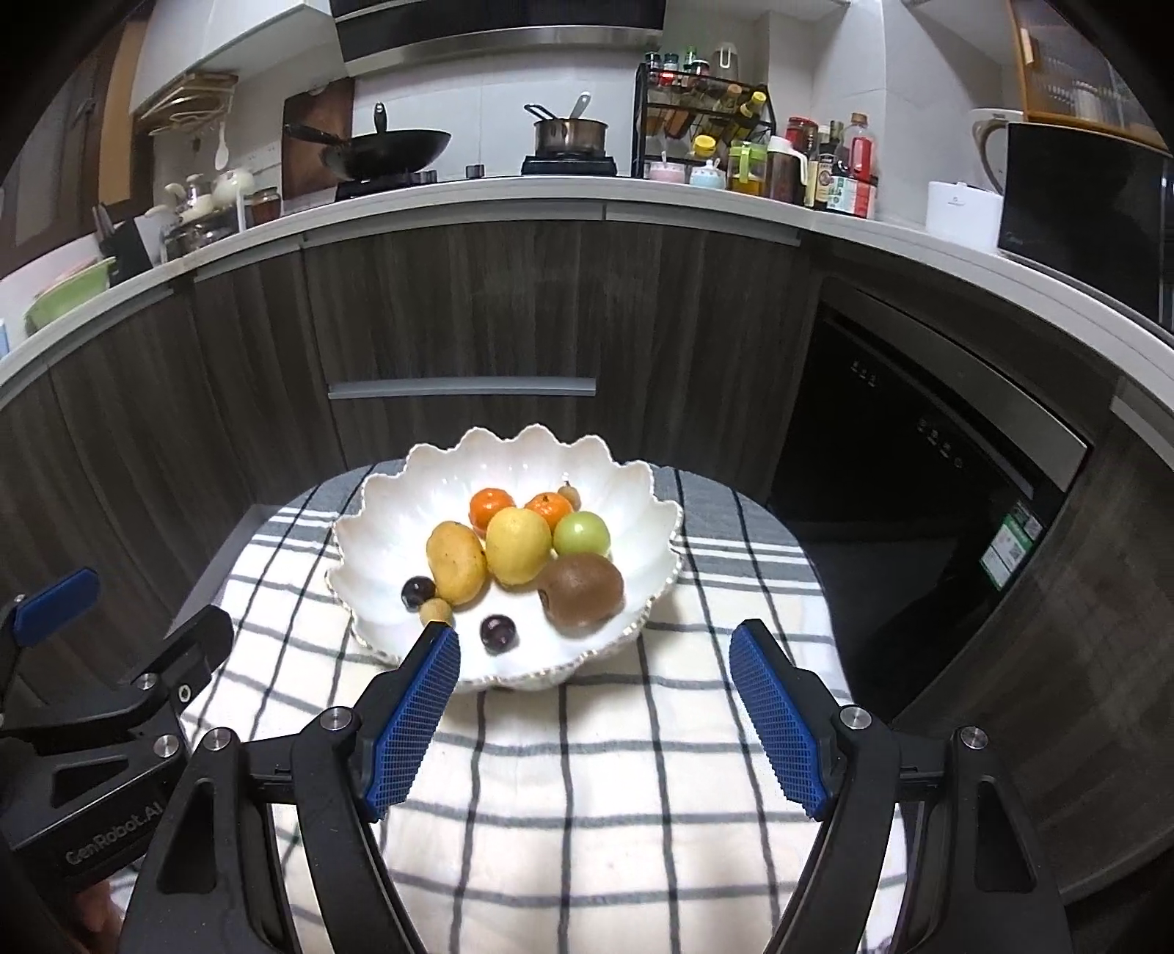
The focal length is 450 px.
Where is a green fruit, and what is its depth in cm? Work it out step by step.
Pixel: (580, 533)
Opposite edges: (553, 532), (609, 534)
Span in pixels = √((609 − 553)² + (534 − 532)²) = 56 px
Physical span ≈ 4.5 cm
Distance from the camera = focal length × physical span ÷ span in pixels = 450 × 4.5 ÷ 56 = 36.2 cm
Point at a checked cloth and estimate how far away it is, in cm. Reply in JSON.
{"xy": [602, 792], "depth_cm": 24.5}
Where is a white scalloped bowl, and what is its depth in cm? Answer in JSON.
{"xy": [507, 456], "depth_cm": 44.9}
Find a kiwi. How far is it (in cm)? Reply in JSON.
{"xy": [580, 591], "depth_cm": 31.6}
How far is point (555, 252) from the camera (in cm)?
69.1
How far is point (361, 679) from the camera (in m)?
0.293
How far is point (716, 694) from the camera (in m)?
0.302
